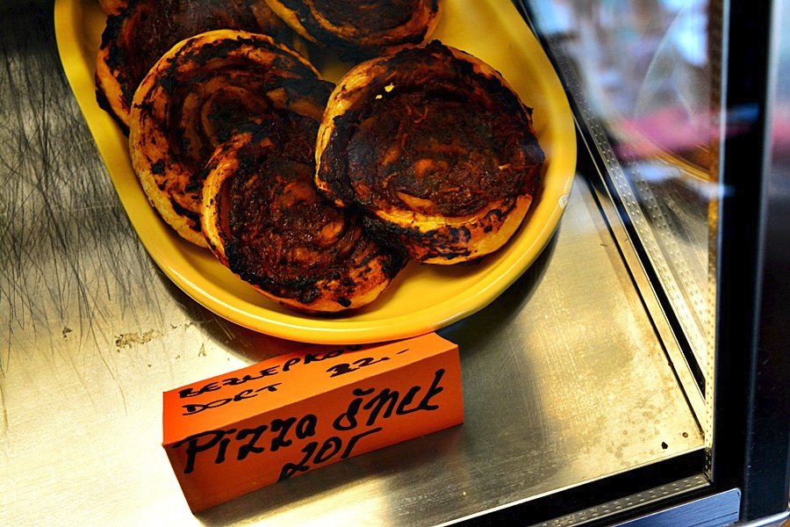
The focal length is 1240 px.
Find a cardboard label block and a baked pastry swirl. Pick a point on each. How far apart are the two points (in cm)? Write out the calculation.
Cardboard label block: at (307, 412), depth ≈ 54.6 cm
Baked pastry swirl: at (430, 153), depth ≈ 59.5 cm
Difference across the image ≈ 13.1 cm
Depth difference = 59.5 - 54.6 = 4.9 cm
Total distance = √(difference across the image² + depth difference²) = √(13.1² + 4.9²) = 14.0 cm
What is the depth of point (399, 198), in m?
0.58
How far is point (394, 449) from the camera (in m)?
0.59
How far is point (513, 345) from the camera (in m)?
0.62
